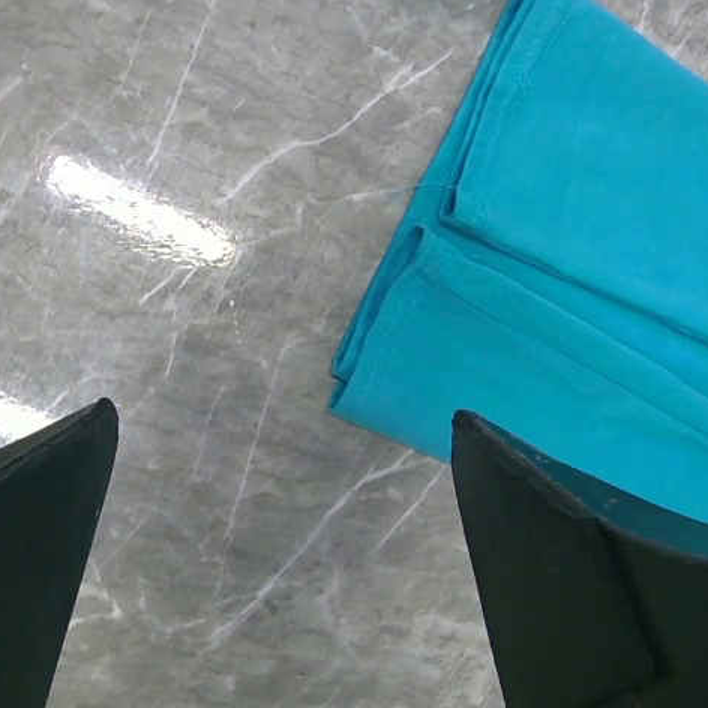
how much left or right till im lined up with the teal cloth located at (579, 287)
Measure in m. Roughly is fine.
Best guess: 0.14 m right.

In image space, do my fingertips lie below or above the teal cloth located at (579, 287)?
In the frame, the fingertips are below the teal cloth located at (579, 287).

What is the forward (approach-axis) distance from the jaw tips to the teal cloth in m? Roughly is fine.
0.13 m along the approach axis.

